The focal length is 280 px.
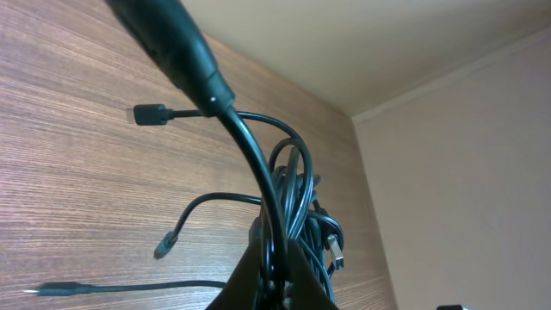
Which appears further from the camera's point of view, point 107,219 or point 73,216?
point 107,219

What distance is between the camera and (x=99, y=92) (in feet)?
1.20

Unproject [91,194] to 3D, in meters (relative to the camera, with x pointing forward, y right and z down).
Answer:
(0.319, -0.213, 0.044)

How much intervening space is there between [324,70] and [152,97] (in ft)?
1.52

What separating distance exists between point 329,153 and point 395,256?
0.35 m

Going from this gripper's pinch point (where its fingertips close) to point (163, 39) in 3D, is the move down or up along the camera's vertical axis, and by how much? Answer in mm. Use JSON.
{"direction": "up", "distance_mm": 56}

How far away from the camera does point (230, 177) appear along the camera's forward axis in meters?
0.48

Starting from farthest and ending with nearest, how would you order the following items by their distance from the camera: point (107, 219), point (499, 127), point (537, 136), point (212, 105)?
point (499, 127) > point (537, 136) > point (107, 219) > point (212, 105)

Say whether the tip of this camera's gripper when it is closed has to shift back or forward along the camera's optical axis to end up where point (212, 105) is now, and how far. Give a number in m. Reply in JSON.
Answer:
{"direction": "back", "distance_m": 0.032}

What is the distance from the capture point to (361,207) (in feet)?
2.64

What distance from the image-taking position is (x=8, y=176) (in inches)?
10.69

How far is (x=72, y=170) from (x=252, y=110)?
35.1 centimetres

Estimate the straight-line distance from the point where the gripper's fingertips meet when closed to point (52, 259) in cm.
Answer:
29.3

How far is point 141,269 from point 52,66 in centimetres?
26.7

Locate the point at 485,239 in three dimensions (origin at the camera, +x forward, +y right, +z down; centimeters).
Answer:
(66.6, 50.8, 20.3)

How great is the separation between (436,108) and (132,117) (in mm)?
799

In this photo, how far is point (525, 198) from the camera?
635mm

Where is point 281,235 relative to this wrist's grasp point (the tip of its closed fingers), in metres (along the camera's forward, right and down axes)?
(-0.014, 0.002, -0.011)

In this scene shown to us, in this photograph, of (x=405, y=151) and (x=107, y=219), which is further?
(x=405, y=151)

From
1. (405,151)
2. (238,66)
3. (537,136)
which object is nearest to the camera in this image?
(238,66)

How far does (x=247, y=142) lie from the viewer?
0.233 ft

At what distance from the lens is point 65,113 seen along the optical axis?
327mm

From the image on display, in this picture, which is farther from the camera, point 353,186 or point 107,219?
point 353,186

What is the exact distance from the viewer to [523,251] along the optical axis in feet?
2.03

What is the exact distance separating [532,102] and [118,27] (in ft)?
2.93

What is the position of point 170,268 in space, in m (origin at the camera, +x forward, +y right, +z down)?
(0.354, -0.135, 0.144)

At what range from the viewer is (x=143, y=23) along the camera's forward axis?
0.05 m
